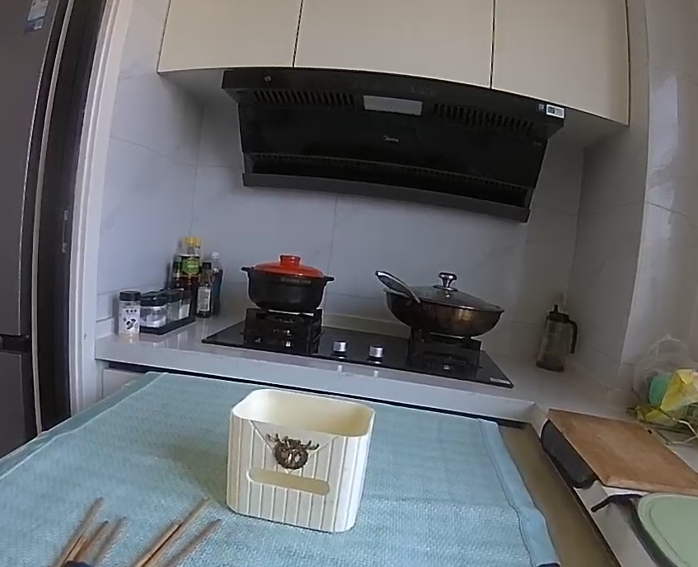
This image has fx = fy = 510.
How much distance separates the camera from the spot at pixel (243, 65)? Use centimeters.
125.9 centimeters.
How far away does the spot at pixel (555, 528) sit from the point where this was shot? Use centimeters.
60.7 centimeters.
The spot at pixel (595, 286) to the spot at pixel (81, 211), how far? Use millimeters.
1343 millimeters.
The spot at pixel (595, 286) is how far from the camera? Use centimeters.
134.2 centimeters.
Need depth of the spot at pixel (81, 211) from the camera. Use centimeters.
103.9 centimeters.
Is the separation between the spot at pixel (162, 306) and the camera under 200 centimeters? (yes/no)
Yes.
